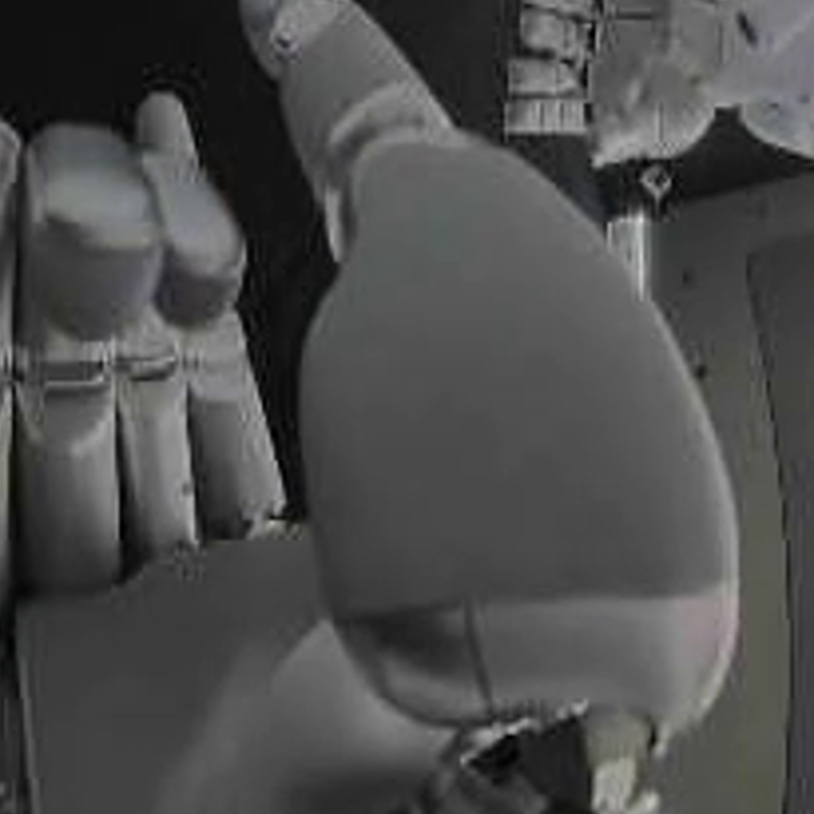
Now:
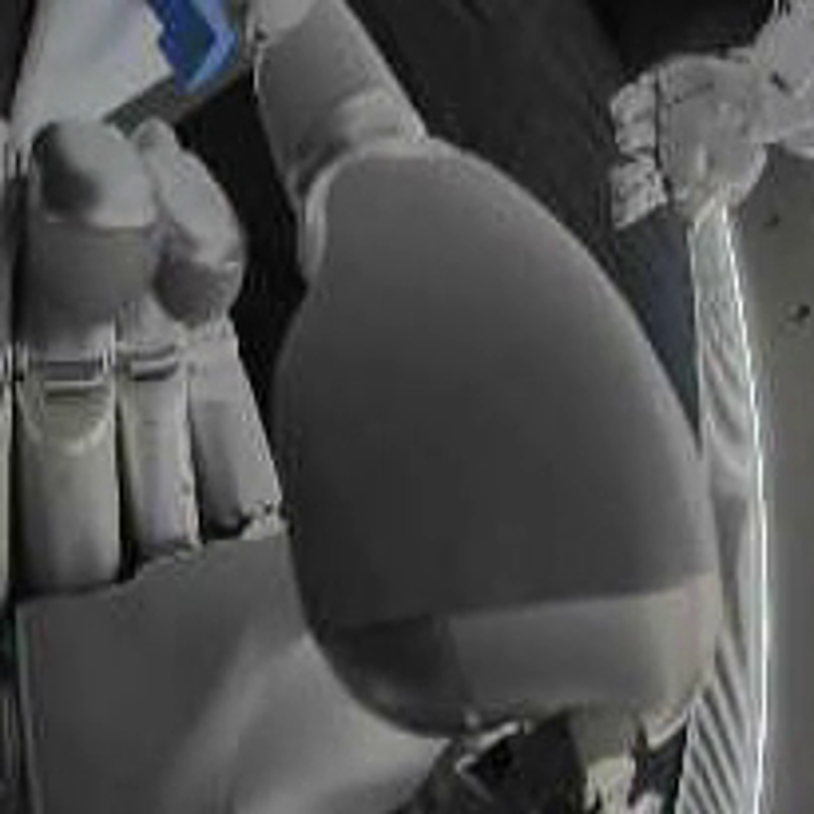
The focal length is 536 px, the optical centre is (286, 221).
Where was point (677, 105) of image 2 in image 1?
[617, 21]
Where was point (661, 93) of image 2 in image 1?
[601, 3]
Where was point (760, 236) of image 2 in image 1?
[670, 282]
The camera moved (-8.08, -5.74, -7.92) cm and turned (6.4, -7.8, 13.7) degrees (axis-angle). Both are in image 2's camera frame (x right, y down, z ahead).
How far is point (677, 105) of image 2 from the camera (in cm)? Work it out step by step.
Match in image 1: (617, 21)
Lens distortion: too large to triangulate
Depth ≈ 36.5 cm
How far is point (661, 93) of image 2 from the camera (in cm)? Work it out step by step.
Match in image 1: (601, 3)
Lens distortion: too large to triangulate
Depth ≈ 37.5 cm
